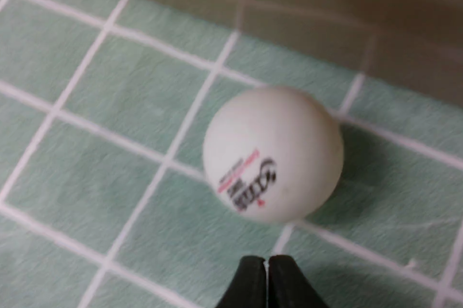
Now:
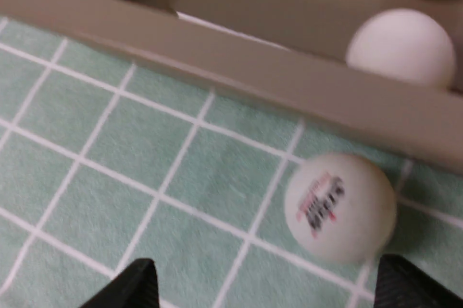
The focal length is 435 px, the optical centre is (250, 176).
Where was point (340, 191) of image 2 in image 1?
moved
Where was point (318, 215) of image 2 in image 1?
moved
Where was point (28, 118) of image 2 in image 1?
out of view
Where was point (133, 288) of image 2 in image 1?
on the gripper
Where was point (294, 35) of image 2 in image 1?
out of view
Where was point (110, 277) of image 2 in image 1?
out of view
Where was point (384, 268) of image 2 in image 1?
on the gripper
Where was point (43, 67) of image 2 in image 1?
out of view
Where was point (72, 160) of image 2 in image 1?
out of view
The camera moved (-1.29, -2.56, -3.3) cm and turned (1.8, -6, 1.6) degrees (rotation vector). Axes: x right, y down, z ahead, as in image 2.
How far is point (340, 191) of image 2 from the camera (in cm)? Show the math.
Same point in image 1: it moved, so can't triangulate
Depth by eye ~ 14.9 cm
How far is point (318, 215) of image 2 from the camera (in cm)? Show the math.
Same point in image 1: it moved, so can't triangulate
Depth by eye ~ 15.0 cm
